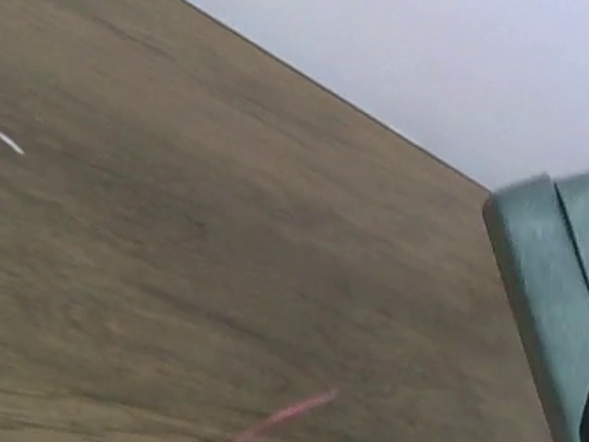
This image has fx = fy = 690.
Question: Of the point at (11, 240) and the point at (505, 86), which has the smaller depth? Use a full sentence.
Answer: Of the two, the point at (11, 240) and the point at (505, 86), the one nearest the camera is the point at (11, 240).

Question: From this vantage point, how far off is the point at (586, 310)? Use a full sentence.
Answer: The point at (586, 310) lies at roughly 7.1 in from the camera.

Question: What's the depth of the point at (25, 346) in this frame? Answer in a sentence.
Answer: The distance between the camera and the point at (25, 346) comes out to 11.7 in.

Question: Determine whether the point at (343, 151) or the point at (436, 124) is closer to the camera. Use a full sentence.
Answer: Of the point at (343, 151) and the point at (436, 124), the one in front from the camera's view is the point at (343, 151).

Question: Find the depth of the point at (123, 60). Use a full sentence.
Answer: Measured from the camera, the point at (123, 60) is 18.0 in away.

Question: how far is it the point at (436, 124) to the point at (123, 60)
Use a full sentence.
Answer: The distance from the point at (436, 124) to the point at (123, 60) is 16.1 in.

